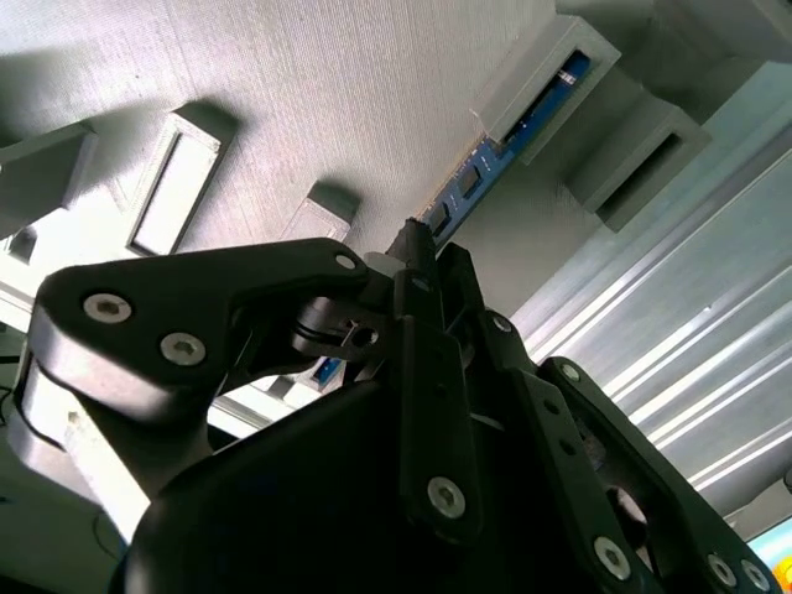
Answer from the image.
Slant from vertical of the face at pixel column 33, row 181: 2°
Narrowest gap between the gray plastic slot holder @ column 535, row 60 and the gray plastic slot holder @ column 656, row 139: 20 mm
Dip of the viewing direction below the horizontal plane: 56°
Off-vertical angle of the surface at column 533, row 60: 3°
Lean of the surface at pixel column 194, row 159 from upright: 89°
